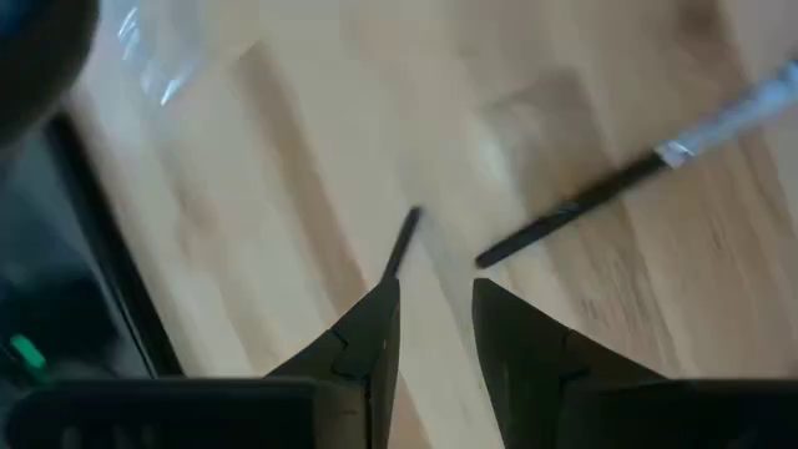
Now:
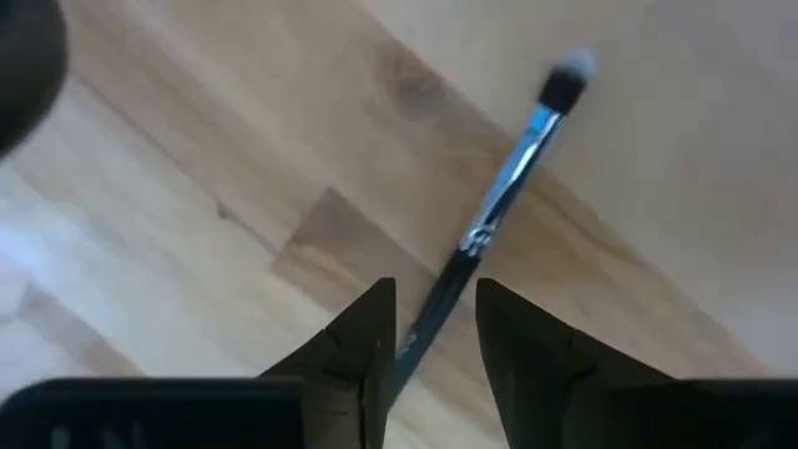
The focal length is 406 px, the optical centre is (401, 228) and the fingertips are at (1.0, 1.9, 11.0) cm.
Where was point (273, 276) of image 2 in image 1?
[476, 114]
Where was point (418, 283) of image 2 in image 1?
[593, 169]
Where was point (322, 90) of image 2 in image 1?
out of view
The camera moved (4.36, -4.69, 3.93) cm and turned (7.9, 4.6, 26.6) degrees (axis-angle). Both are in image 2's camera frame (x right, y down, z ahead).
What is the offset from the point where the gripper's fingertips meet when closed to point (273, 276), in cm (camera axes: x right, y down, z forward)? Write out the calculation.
Same point in image 1: (476, 114)
Lens distortion: small
With the camera's turn undone = (476, 114) rotated by (-7.9, -4.6, -26.6) degrees = (398, 158)
Parallax in x = 398 − 273 = 125 px
Pixels from centre = 398 − 401 = -3 px
Depth = (focal length × move right − pixels from centre × move ahead) / parallax = (406 × 4.36 − (-3) × 3.93) / 125 = (1770.16 − (-11.79)) / 125 = 1781.95 / 125 = 14.3 cm
Right of the camera = (x − centre x) × depth / focal length = (273 − 401) × 14.3 / 406 = -4.5 cm
Down from the camera = (y − centre y) × depth / focal length = (276 − 228) × 14.3 / 406 = 1.7 cm
Offset = (right, down, depth) − fingertips = (-4.5, 1.7, 14.3) − (1.0, 1.9, 11.0) = (-5.5, -0.2, 3.3) cm
Is that point where the fingertips would close? no
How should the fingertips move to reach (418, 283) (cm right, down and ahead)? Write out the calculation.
Same point in image 1: (593, 169)
Lens distortion: small
With the camera's turn undone = (593, 169) rotated by (-7.9, -4.6, -26.6) degrees = (520, 156)
Parallax in y = 156 − 283 = -127 px
Pixels from centre = 156 − 228 = -72 px
Depth = (focal length × move down − pixels from centre × move ahead) / parallax = (406 × (-4.69) − (-72) × 3.93) / (-127) = (-1904.14 − (-282.96)) / (-127) = -1621.18 / (-127) = 12.8 cm
Right of the camera = (x − centre x) × depth / focal length = (418 − 401) × 12.8 / 406 = 0.5 cm
Down from the camera = (y − centre y) × depth / focal length = (283 − 228) × 12.8 / 406 = 1.7 cm
Offset = (right, down, depth) − fingertips = (0.5, 1.7, 12.8) − (1.0, 1.9, 11.0) = (-0.5, -0.2, 1.8) cm
Is that point where the fingertips would close? no
